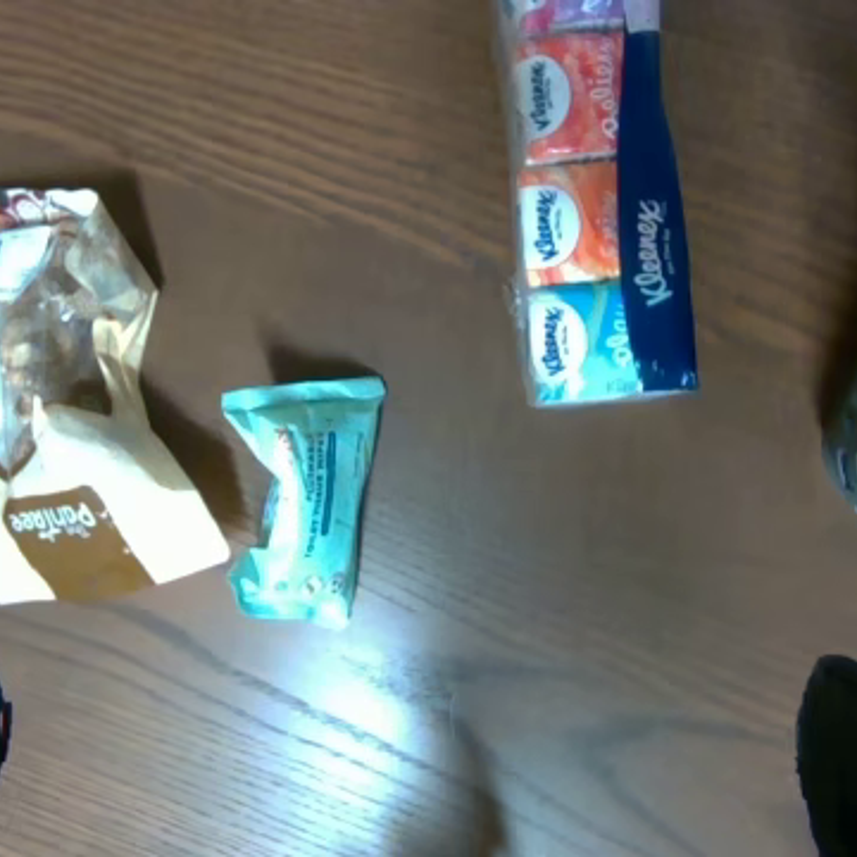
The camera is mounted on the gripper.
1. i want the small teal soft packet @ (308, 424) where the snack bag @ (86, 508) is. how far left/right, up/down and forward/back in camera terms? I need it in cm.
left 11.0; down 4.1; forward 1.1
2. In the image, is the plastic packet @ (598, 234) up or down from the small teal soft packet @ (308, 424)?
up
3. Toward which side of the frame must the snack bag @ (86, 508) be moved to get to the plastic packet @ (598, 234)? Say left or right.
right
